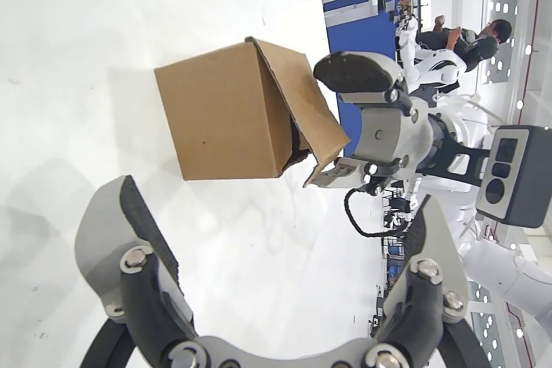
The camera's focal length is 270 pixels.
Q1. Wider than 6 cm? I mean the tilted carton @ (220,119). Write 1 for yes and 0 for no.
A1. 1

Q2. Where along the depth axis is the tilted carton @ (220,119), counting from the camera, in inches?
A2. 6.8 in.

